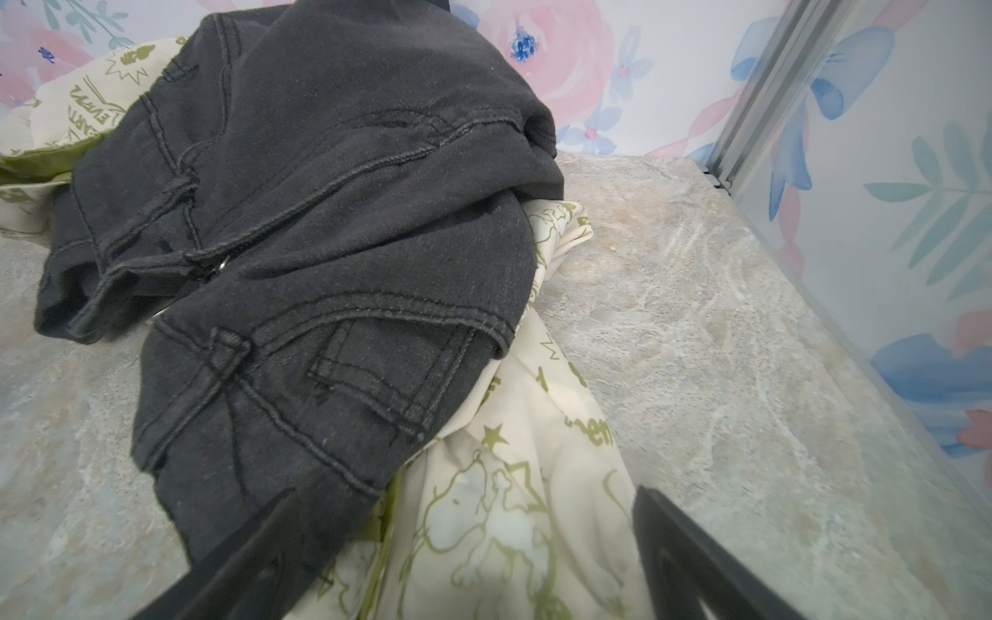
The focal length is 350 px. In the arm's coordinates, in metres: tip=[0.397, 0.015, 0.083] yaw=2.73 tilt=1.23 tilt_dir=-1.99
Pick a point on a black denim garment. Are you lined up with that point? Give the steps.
Black denim garment: at (322, 215)
Where the gripper would land if lowered straight down: (465, 520)
Error right in the image ≈ -0.060 m
Error up in the image ≈ 0.095 m
Image right, in the arm's axes = (cos(yaw), sin(yaw)) = (cos(2.73), sin(2.73)) = (-0.916, 0.400)
Image up, in the arm's axes = (-sin(yaw), cos(yaw)) = (-0.400, -0.916)
Move = error right · image right + error up · image up = -0.060 · (-0.916, 0.400) + 0.095 · (-0.400, -0.916) = (0.017, -0.111) m
Target = tip + move = (0.397, 0.015) + (0.017, -0.111) = (0.414, -0.096) m
Distance to move = √(0.017² + (-0.111)²) = 0.112 m
Lined up (within 0.02 m)? 0.112 ≥ 0.02, so no
